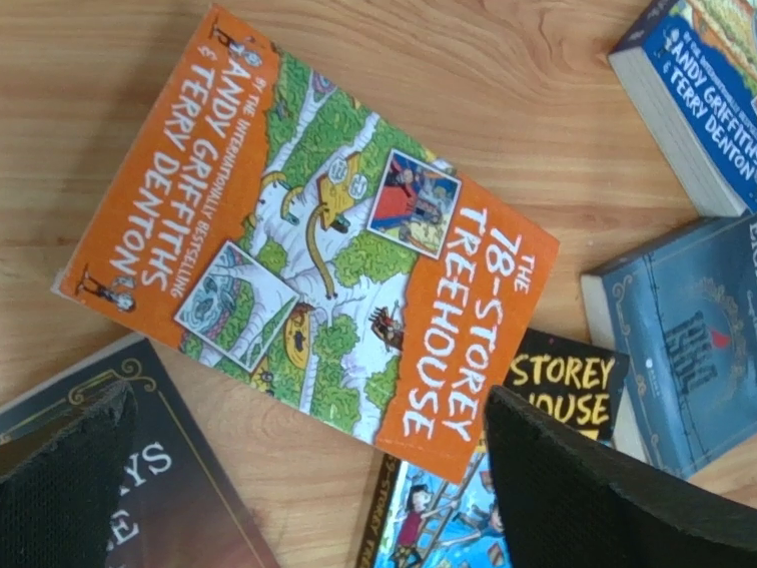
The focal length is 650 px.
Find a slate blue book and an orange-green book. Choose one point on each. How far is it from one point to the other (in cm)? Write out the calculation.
Slate blue book: at (708, 305), depth ~ 40.9 cm
Orange-green book: at (298, 249), depth ~ 27.2 cm
Difference across the image ~ 25.8 cm
Depth difference = 40.9 - 27.2 = 13.7 cm
Distance = sqrt(difference across the image**2 + depth difference**2) = sqrt(25.8**2 + 13.7**2) = 29.2 cm
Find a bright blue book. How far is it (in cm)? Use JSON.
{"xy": [739, 51], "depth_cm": 37.9}
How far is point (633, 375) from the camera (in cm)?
38.6
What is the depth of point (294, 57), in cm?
29.7
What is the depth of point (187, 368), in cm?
29.6
